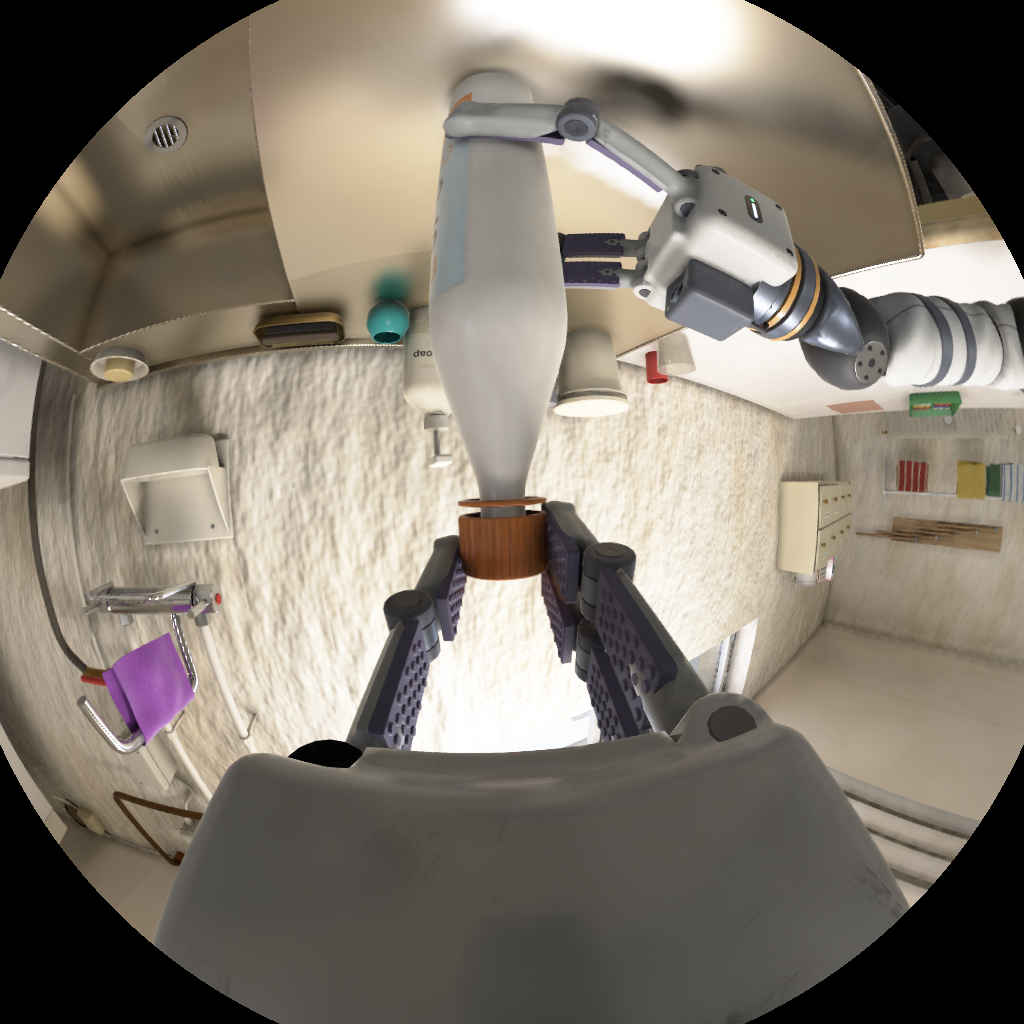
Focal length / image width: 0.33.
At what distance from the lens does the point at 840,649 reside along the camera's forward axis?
118.5cm

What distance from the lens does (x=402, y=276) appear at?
0.297 m

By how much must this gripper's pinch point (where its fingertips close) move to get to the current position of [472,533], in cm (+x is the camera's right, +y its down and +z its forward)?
(-1.1, -1.6, -1.1)

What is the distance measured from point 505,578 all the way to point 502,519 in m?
0.020

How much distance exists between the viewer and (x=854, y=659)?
104.4cm

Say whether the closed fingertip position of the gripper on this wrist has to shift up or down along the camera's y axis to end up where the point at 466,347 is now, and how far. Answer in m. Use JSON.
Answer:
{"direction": "up", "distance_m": 0.072}

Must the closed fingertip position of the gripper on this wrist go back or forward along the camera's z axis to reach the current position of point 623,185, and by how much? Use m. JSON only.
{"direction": "forward", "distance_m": 0.040}

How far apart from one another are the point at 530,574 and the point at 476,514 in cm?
3.7

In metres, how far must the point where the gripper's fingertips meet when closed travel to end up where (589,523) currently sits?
0.532

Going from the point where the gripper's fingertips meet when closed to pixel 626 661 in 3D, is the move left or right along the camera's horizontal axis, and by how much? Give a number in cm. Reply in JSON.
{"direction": "right", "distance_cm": 2.7}

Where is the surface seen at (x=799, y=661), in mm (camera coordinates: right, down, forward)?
(1558, 810, 1240)

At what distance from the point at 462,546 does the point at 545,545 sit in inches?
1.20

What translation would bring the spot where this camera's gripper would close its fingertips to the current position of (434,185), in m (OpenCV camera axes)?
(-0.057, -0.275, 0.041)

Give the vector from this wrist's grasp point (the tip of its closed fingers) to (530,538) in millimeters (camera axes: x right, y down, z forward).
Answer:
(9, -14, -12)

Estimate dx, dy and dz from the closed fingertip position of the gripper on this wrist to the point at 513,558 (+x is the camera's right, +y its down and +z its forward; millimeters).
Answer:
(3, -7, -14)

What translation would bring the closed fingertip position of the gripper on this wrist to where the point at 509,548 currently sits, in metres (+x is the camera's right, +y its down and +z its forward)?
(0.002, -0.011, -0.014)

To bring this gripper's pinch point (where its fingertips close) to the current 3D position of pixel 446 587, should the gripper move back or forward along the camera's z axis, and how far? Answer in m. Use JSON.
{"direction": "back", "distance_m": 0.026}

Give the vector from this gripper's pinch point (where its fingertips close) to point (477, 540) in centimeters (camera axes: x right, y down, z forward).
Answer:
(-0.9, -1.3, -1.2)

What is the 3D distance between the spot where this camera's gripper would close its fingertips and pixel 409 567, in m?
0.415

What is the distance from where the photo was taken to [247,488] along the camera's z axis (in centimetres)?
39.7
